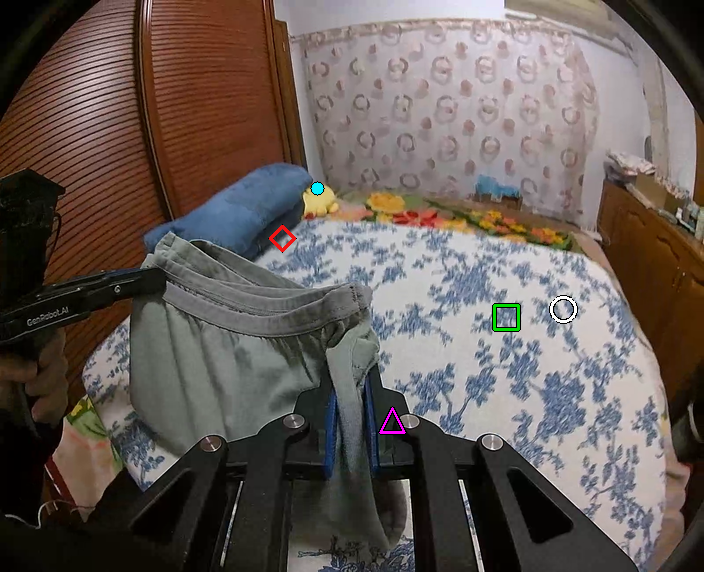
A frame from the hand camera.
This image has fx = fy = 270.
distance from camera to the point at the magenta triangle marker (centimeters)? 8.0
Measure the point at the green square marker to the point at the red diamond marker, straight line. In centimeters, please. 36.2
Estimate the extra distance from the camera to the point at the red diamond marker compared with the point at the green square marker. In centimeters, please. 20.6
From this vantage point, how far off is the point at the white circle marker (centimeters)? 23.5
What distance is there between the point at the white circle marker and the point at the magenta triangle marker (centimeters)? 27.3
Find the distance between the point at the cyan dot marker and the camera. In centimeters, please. 120.5
